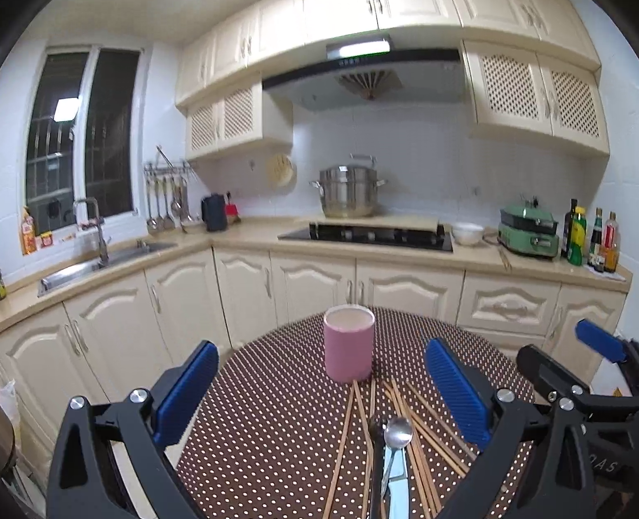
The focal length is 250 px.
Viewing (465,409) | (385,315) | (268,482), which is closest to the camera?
(465,409)

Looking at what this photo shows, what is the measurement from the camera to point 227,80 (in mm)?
1193

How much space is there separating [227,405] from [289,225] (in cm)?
123.3

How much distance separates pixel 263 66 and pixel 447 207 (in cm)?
127.6

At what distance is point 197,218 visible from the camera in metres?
1.596

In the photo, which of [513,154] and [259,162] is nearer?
[513,154]

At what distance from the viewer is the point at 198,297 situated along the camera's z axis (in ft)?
4.030

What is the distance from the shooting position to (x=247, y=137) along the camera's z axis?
1316 mm

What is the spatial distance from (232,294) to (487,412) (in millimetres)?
1368

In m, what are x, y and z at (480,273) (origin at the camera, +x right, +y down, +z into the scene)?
(0.543, 0.041, 0.731)

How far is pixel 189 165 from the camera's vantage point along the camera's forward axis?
1.641m

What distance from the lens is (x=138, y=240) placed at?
1.287m

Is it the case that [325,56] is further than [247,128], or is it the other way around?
[247,128]

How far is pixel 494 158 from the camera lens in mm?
1024

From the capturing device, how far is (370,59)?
751mm

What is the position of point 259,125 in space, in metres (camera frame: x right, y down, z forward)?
(-0.332, -0.755, 1.255)

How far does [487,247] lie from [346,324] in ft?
2.740

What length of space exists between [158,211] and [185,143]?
1.821 ft

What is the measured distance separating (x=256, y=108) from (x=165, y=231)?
100.9 cm

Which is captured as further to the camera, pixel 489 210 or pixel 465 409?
pixel 489 210

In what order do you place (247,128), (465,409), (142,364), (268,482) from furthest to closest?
1. (247,128)
2. (142,364)
3. (268,482)
4. (465,409)

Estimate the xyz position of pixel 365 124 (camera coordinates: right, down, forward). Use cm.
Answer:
(26.5, -78.1, 130.2)

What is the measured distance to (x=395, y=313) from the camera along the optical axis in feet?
1.993
